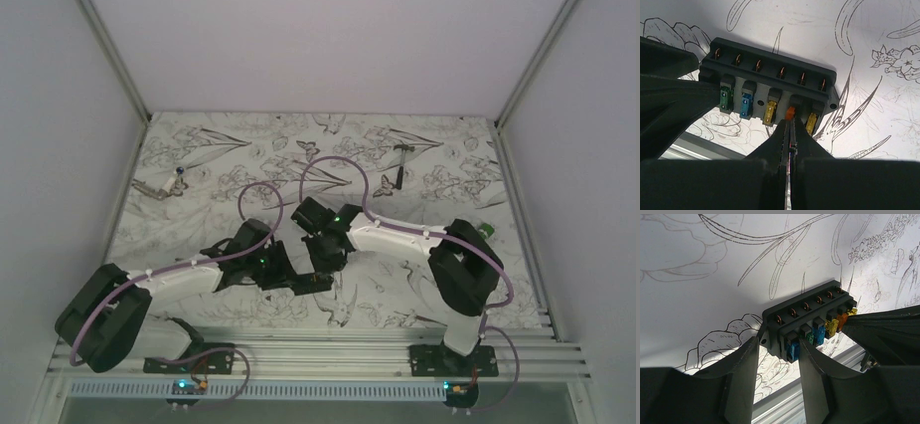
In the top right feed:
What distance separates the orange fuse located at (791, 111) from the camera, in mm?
Looks like 143mm.
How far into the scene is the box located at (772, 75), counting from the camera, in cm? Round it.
15cm.
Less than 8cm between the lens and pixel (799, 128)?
No
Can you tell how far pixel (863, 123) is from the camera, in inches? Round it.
The depth is 7in.
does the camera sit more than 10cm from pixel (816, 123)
Yes
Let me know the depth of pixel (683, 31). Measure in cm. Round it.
16cm.
